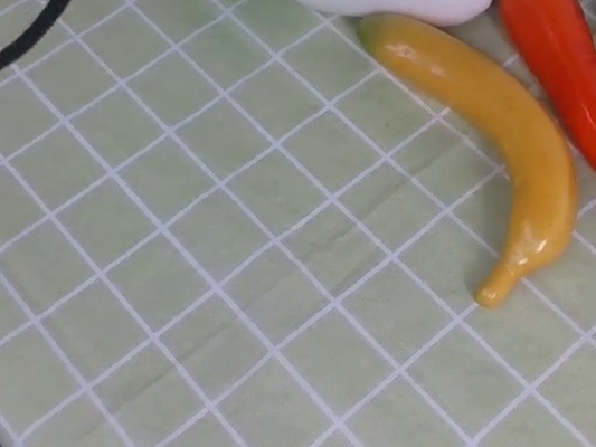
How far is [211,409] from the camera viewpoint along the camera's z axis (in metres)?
0.493

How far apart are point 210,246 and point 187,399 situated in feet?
0.275

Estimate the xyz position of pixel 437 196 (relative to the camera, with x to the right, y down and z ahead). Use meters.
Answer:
(0.075, -0.015, 0.541)

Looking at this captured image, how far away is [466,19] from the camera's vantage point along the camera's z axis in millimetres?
573

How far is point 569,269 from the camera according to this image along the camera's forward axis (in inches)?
20.25

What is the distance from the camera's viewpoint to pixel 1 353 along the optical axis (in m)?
0.516

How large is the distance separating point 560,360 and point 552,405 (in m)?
0.023

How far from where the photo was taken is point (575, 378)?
48.6 cm

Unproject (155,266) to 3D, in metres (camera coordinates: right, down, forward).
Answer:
(-0.074, 0.022, 0.533)

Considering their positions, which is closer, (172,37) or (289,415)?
(289,415)

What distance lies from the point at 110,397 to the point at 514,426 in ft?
0.637

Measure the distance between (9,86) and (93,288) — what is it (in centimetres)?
15.0

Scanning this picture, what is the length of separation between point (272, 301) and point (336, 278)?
0.114ft

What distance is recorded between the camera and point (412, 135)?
56.1cm

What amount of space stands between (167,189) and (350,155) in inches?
4.03

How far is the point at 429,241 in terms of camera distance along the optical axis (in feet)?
1.733

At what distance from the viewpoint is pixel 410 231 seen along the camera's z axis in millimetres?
532

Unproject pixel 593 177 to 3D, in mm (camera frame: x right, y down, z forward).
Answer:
(159, -25, 540)

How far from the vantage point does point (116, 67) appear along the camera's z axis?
1.977ft
